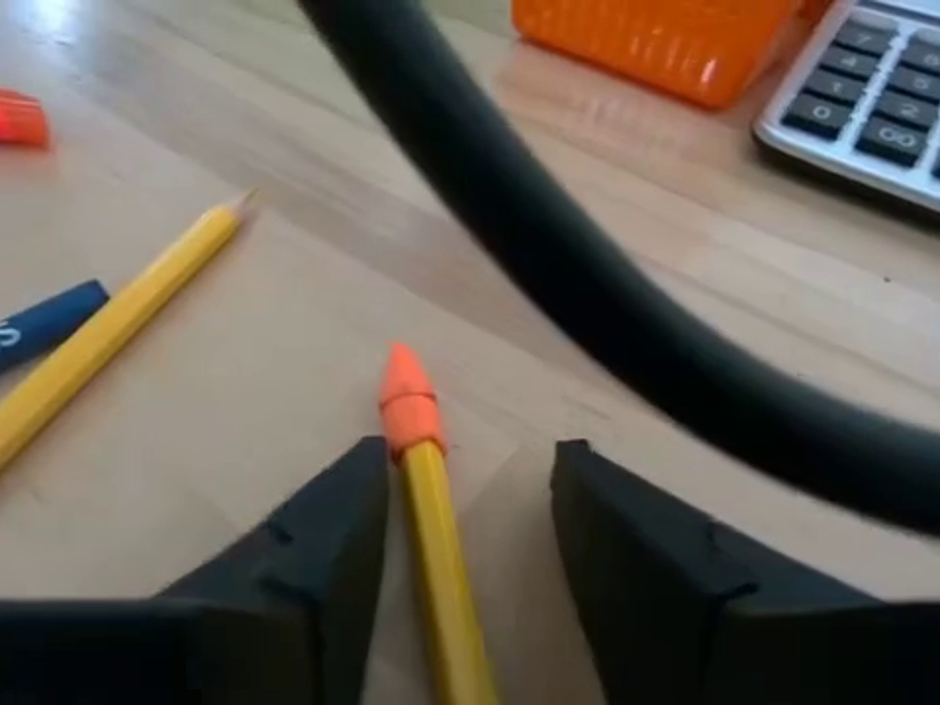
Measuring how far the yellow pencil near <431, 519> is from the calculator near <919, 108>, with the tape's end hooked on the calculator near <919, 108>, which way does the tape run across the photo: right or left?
Left
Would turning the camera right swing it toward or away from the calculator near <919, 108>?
Toward
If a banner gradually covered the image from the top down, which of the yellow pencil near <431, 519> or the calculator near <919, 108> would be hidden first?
The calculator
